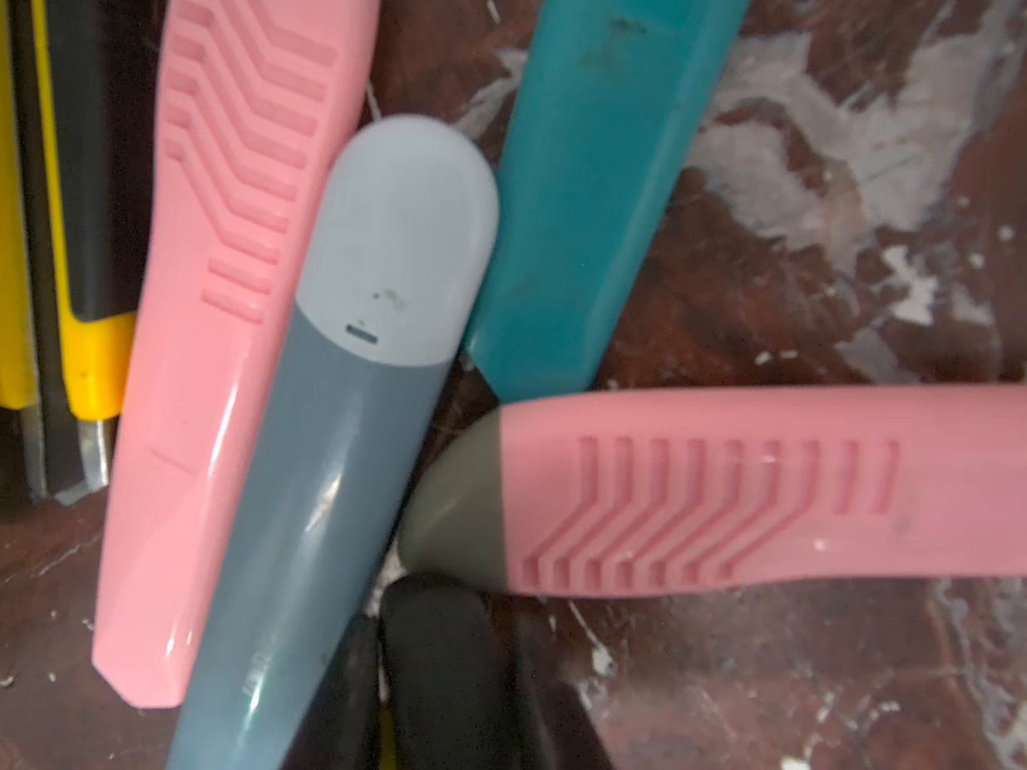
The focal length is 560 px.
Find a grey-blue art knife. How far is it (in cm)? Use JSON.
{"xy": [352, 441], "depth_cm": 9.4}
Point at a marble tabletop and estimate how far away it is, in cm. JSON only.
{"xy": [956, 682], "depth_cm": 9.7}
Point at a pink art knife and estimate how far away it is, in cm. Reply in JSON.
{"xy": [871, 501], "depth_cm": 8.2}
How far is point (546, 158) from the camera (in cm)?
8.7
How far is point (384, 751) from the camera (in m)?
0.070
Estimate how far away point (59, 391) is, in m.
0.109
